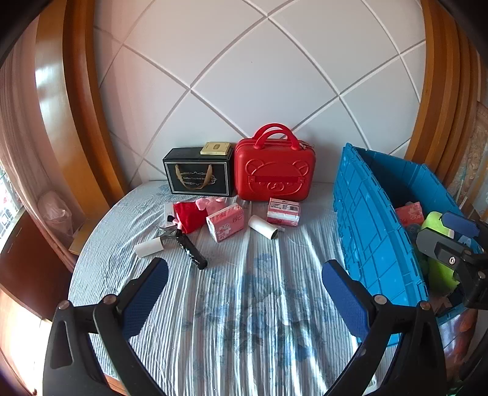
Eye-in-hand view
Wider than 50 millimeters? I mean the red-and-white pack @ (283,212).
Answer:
yes
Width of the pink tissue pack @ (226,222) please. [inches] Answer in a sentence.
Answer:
The pink tissue pack @ (226,222) is roughly 5.0 inches across.
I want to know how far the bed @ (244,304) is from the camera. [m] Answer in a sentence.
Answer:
The distance between the lens and the bed @ (244,304) is 0.456 meters.
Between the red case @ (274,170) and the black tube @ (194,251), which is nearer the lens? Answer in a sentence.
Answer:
In the comparison between the black tube @ (194,251) and the red case @ (274,170), the closer to the camera is the black tube.
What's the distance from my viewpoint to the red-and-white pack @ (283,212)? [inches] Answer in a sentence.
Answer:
The red-and-white pack @ (283,212) sits 25.5 inches from the camera.
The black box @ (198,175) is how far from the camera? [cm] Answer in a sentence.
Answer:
Looking through the camera, the black box @ (198,175) is about 72.0 centimeters away.
